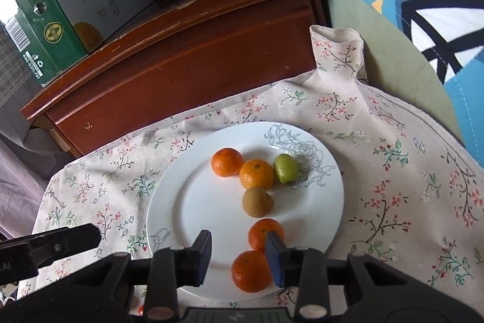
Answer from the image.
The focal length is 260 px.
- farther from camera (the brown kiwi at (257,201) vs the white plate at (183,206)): The white plate
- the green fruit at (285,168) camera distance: 24 centimetres
